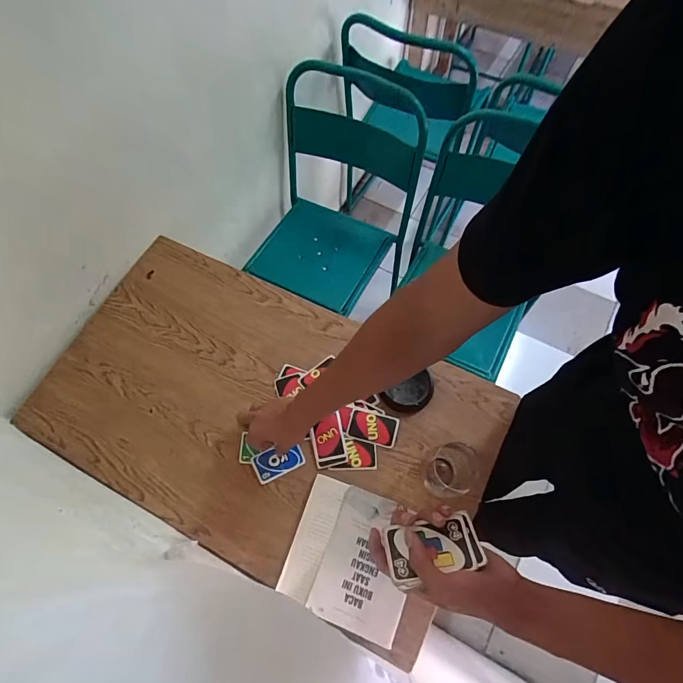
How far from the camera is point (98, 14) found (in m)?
0.85

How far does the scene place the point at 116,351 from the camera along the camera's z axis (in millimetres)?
741

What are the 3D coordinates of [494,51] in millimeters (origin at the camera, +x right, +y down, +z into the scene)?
(840, -1592, 2294)

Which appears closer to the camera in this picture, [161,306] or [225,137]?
[161,306]

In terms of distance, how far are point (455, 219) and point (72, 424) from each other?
1509 millimetres

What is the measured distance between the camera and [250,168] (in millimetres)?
1176

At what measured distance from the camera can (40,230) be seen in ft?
2.07

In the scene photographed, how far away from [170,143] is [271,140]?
11.67 inches

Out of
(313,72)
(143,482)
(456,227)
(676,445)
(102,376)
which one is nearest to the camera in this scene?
(676,445)

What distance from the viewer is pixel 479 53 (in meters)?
2.19

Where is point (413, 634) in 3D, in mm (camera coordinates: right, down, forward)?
(107, 438, 557)

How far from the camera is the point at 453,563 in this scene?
37.9cm

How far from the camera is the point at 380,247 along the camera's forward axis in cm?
114.9

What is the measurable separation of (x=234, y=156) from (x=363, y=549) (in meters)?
1.07

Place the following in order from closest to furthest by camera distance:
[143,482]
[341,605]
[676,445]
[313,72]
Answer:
[676,445]
[341,605]
[143,482]
[313,72]

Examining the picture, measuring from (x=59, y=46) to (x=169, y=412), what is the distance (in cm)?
87.7

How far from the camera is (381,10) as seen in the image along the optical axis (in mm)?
1511

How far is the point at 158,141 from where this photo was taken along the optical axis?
110.7 cm

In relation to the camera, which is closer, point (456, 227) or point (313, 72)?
point (313, 72)

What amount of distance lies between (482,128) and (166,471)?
1.17 m

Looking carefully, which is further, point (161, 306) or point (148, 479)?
point (161, 306)

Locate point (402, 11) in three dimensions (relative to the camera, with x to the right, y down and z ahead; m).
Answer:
(0.222, -1.207, 1.529)

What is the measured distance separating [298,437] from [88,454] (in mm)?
398
